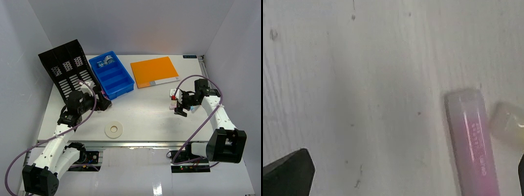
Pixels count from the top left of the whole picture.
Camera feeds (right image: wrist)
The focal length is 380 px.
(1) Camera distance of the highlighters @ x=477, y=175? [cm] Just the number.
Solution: 25
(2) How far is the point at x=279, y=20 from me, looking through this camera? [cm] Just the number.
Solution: 24
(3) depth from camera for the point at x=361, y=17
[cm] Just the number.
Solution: 24
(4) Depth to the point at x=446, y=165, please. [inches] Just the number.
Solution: 10
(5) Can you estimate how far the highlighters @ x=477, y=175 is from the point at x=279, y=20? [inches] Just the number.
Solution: 6
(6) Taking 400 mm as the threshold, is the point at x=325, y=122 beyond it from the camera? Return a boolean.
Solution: false
